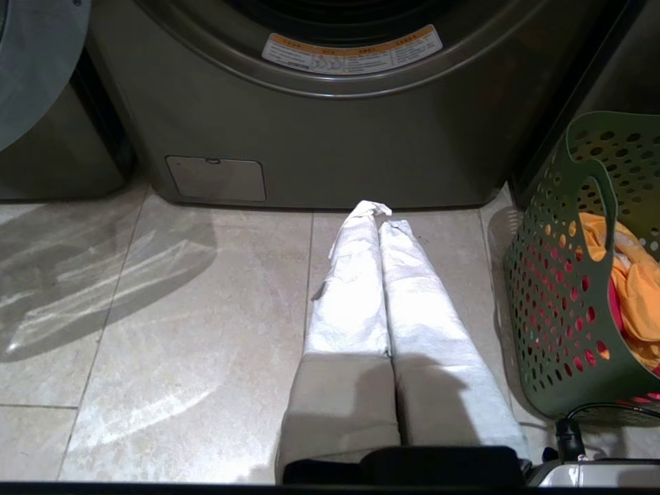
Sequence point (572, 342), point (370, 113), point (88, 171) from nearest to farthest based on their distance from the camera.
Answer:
point (572, 342), point (370, 113), point (88, 171)

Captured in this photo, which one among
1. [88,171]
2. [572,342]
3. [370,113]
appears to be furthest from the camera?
[88,171]

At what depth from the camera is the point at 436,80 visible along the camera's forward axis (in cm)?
62.2

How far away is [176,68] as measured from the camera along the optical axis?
600mm

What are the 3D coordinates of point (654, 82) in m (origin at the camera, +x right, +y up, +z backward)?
(0.451, 0.229, -0.615)

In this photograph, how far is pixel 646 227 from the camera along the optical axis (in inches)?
29.43

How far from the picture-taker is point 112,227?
84.9 centimetres

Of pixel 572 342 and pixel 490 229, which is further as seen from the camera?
pixel 490 229

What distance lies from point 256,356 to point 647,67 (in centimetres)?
70.5

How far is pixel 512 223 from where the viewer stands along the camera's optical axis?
34.88 inches

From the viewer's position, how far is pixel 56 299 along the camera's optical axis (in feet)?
2.522

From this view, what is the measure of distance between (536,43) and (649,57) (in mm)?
155

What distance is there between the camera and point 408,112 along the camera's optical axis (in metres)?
0.668

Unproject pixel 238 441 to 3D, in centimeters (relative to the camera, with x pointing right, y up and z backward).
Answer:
(-13.5, -28.8, -66.1)

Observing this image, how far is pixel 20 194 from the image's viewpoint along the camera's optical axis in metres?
0.838

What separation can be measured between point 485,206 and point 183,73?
0.609 meters

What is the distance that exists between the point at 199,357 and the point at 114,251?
269 mm

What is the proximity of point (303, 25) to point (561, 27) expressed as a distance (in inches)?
12.97

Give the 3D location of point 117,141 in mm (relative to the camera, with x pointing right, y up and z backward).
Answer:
(-386, 192, -822)

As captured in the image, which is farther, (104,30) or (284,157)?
(284,157)

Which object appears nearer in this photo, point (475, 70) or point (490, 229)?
point (475, 70)

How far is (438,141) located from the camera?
722mm

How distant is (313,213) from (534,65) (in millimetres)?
451
